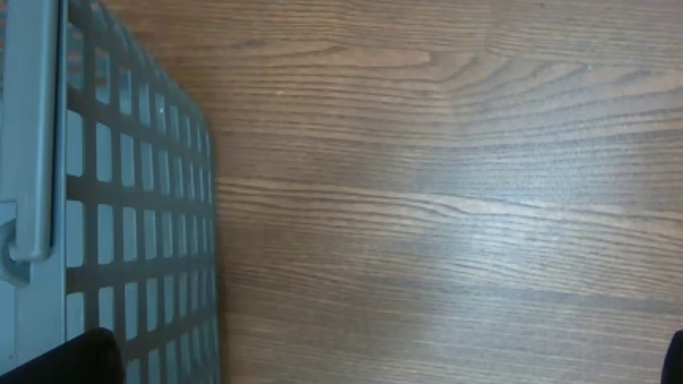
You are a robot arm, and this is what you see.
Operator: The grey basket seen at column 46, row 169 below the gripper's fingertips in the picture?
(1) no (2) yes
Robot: (1)
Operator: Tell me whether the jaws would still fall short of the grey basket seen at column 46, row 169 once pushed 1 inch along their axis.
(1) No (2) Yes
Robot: (2)
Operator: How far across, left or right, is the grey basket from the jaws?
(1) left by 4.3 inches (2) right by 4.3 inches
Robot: (1)
